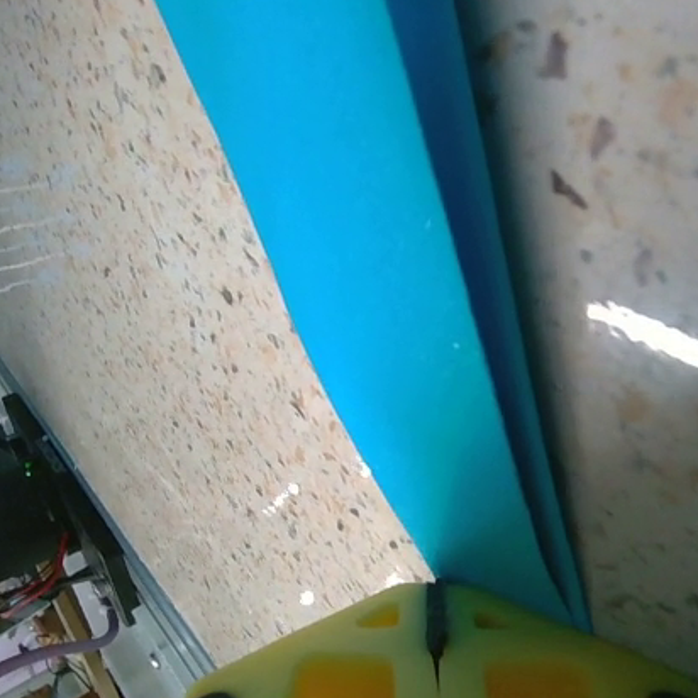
the blue paper at (326, 63) vertical displacement from gripper boresight, wrist camera - 7.1 cm up
the blue paper at (326, 63) sideways distance from gripper - 1.2 cm left
the blue paper at (326, 63) depth estimate - 6.6 cm
